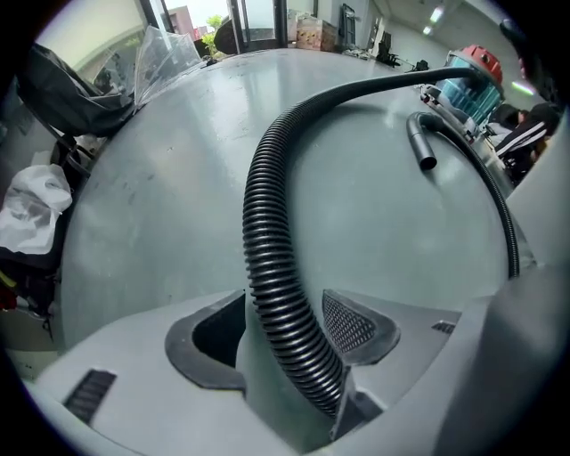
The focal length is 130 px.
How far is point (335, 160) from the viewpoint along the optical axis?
0.16m

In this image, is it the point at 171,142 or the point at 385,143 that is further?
the point at 171,142

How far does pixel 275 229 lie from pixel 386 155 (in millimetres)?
196

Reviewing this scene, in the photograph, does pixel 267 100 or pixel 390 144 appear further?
pixel 267 100

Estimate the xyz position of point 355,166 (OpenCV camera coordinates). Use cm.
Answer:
(9.1, -7.5, 15.4)

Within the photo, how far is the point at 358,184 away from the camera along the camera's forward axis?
0.15 metres

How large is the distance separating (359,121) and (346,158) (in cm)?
11.5

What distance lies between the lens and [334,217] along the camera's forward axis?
0.444 feet

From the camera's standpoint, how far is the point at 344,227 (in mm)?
131

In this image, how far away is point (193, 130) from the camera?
0.689 ft

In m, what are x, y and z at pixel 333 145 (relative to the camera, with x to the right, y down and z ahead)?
(0.068, -0.113, 0.168)

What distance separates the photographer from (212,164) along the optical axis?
6.74 inches

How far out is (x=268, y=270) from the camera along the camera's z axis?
0.349 ft

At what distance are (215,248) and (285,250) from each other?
7.7 centimetres

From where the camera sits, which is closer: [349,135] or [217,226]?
[217,226]

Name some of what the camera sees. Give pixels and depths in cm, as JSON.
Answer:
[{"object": "hose", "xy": [268, 241], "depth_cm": 11.3}]

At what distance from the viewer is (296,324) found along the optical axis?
9.2 cm

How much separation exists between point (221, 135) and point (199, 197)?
0.12 metres
